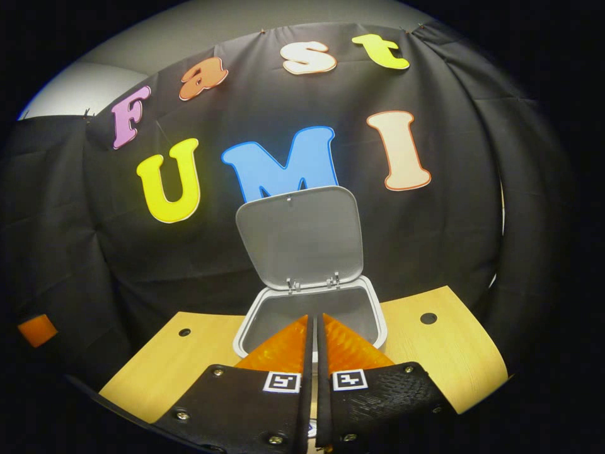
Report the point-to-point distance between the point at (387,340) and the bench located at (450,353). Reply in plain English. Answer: The point at (387,340) and the bench located at (450,353) are 19.2 cm apart.
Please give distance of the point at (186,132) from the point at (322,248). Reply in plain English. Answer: Measured in 3D, the distance from the point at (186,132) to the point at (322,248) is 64.6 cm.
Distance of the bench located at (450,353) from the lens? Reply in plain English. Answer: The bench located at (450,353) is at a depth of 30.4 cm.
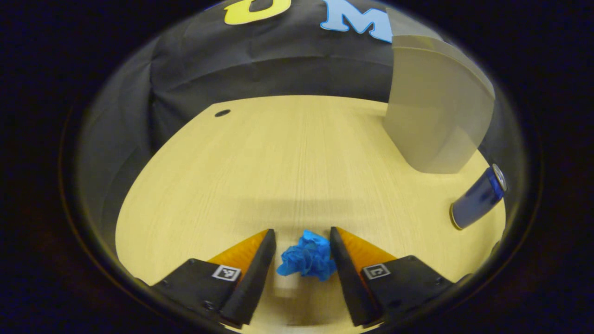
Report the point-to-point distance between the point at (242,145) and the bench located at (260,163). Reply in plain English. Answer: The point at (242,145) and the bench located at (260,163) are 7.3 cm apart.
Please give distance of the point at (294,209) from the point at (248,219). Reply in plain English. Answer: Measured in 3D, the distance from the point at (294,209) to the point at (248,219) is 5.7 cm.
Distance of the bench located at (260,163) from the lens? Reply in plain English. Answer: The bench located at (260,163) is at a depth of 22.6 cm.
